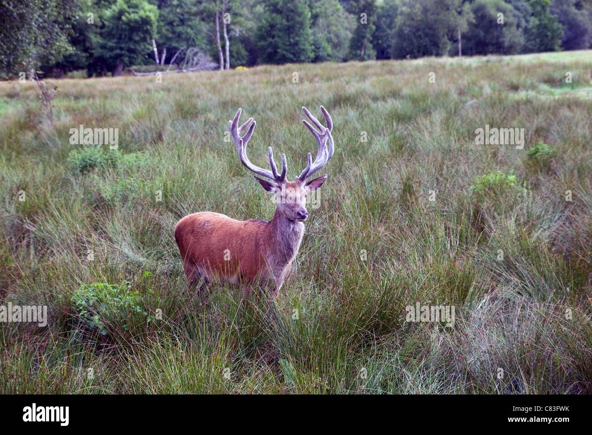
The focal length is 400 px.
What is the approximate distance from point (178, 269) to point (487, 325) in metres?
2.31

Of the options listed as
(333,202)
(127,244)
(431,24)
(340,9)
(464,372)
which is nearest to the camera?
(464,372)

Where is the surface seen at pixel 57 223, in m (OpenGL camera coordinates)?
(-2.29, -0.06, -3.83)

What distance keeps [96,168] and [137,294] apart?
3.22 metres

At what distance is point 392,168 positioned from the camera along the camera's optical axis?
487cm

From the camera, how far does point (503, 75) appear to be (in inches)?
543

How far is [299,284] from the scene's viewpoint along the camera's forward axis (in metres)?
2.78

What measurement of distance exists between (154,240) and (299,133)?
343 cm

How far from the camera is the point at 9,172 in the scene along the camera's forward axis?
5238 millimetres

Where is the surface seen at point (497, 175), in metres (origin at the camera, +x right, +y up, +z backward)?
(2.16, 0.45, -4.27)

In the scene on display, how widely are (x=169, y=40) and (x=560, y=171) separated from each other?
5061cm

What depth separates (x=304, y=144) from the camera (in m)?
6.00

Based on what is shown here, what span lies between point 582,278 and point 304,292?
203cm

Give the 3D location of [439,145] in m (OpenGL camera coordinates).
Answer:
(2.16, 1.08, -6.01)

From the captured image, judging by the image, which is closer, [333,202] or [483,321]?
[483,321]

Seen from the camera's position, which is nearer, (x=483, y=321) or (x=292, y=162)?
(x=483, y=321)

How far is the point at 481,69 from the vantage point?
1579cm

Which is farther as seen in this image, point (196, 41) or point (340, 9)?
point (340, 9)

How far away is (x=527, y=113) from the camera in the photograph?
8.07m

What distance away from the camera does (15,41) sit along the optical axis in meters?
6.81

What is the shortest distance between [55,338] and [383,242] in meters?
2.48

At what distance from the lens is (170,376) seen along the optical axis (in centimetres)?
190

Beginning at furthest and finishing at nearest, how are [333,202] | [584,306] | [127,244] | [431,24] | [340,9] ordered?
[340,9] > [431,24] > [333,202] > [127,244] > [584,306]
